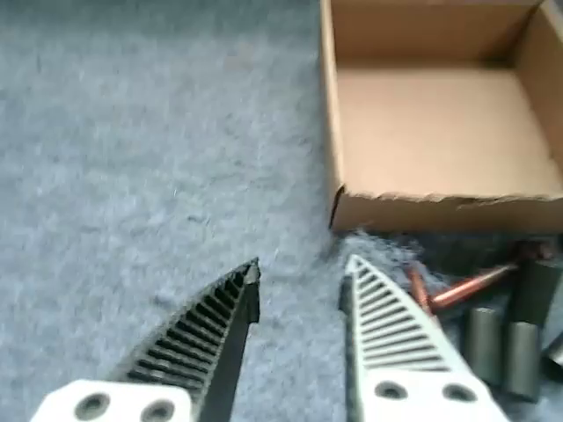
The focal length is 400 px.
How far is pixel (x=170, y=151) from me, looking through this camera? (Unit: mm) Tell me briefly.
Looking through the camera, pixel (x=170, y=151) is about 262 millimetres away.
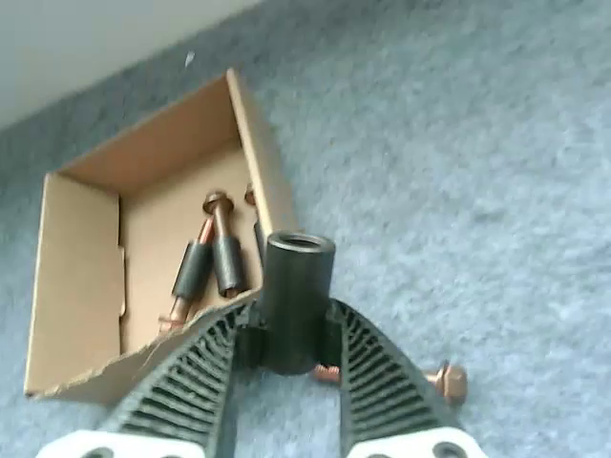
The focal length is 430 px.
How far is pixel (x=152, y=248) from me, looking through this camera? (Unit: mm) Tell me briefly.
Looking through the camera, pixel (x=152, y=248) is about 306 millimetres away.
